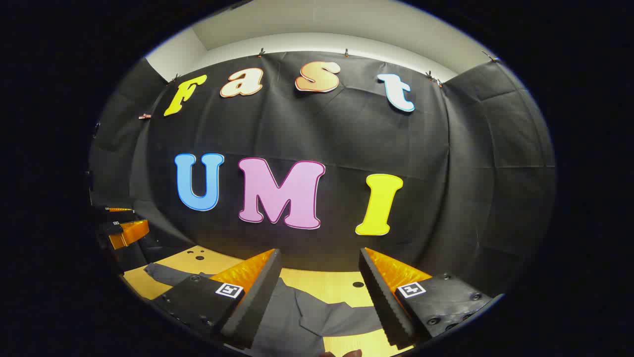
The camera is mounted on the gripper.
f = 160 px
**Question:** What depth does the camera see point column 204, row 218 at? Tell me briefly.
**Answer:** Depth: 63.2 cm.

**Question:** Let me know the depth of the yellow table located at column 342, row 285. Tell me briefly.
**Answer:** Its depth is about 57.8 cm.

**Question:** How far away from the viewer does point column 185, row 161 sit? Tell me briefly.
**Answer:** Around 53.8 cm.

**Question:** the depth at point column 401, row 234? Tell me briefly.
**Answer:** About 65.0 cm.

